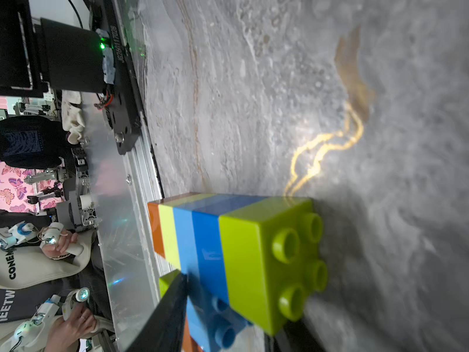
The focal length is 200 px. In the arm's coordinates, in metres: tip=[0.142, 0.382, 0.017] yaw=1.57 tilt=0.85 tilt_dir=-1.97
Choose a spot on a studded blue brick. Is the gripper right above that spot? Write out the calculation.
Studded blue brick: at (217, 316)
Going straight down, the gripper lands at: (226, 284)
Offset right in the picture ~ 0.009 m, after correcting for the viewing angle (in raw pixels, the point is left of the landing spot)
Offset up in the picture ~ -0.002 m
Picture right, in the arm's axes = (cos(yaw), sin(yaw)) = (cos(1.57), sin(1.57)) = (0.001, 1.000)
Picture up, in the arm's axes = (-sin(yaw), cos(yaw)) = (-1.000, 0.001)
Move = offset right * picture right + offset up * picture up = 0.009 * (0.001, 1.000) + (-0.002) * (-1.000, 0.001) = (0.002, 0.009) m
New position = tip + move = (0.142, 0.382) + (0.002, 0.009) = (0.144, 0.391) m
Length of the move = sqrt(0.002**2 + 0.009**2) = 0.009 m
Lined up (within 0.02 m)? 0.009 < 0.02, so yes
